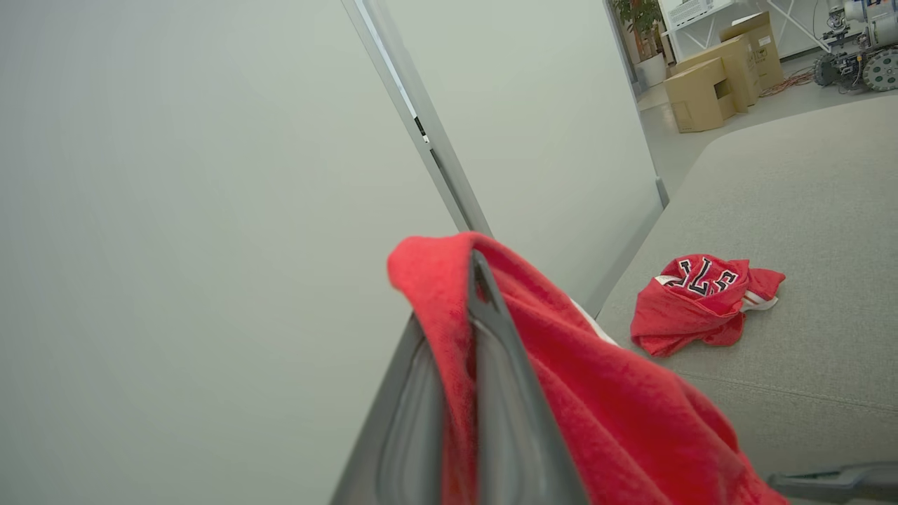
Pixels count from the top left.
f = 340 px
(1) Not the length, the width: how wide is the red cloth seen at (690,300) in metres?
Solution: 0.123
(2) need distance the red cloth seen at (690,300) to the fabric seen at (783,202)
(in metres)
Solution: 0.388
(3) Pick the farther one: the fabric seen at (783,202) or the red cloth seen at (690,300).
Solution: fabric
